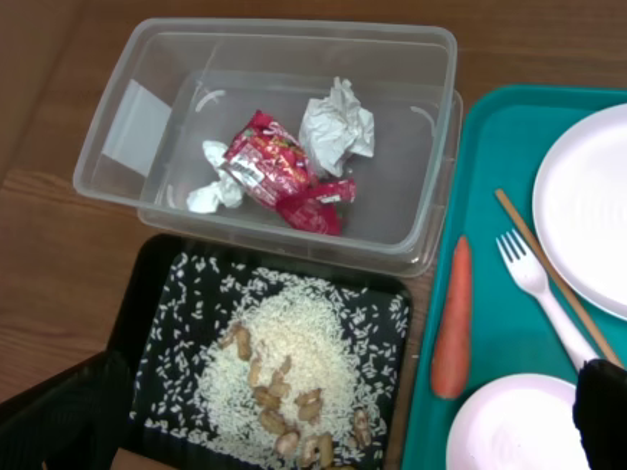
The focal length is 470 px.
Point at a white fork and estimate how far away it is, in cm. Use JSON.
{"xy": [524, 268], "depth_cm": 38.4}
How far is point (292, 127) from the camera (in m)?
0.479
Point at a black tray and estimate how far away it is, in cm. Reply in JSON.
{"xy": [147, 441], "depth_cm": 42.6}
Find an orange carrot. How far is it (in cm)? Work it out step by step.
Location: (450, 361)
Endpoints: (447, 399), (463, 236)
Span in pixels = sqrt((463 - 447)^2 + (399 - 236)^2) = 164 px
Real span: about 13.2 cm
Distance from the camera = focal length * real span / span in pixels = 470 * 13.2 / 164 = 37.8 cm
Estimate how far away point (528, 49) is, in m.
0.453
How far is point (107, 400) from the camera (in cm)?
8.7
